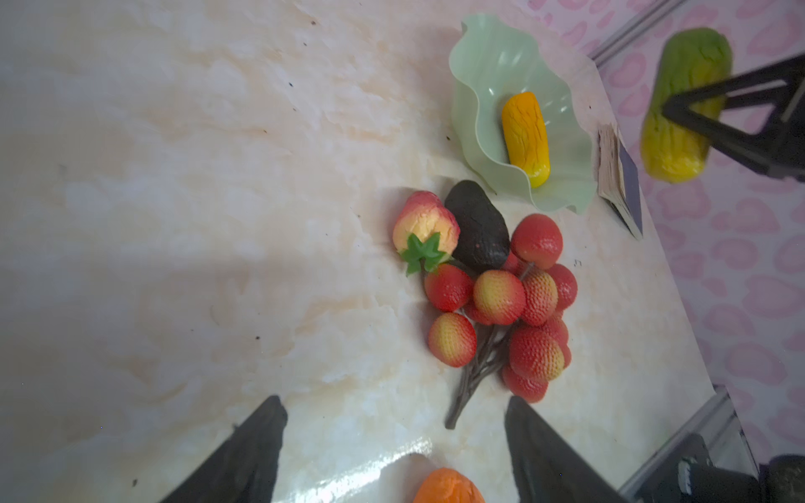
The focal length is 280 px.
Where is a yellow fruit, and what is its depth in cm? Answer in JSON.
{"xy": [524, 124], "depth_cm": 32.9}
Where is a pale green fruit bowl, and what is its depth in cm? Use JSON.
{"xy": [499, 67], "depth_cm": 35.0}
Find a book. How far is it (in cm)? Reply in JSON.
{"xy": [619, 184], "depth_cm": 47.6}
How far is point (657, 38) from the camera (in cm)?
63.1
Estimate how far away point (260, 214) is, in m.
0.192
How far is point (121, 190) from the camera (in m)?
0.158
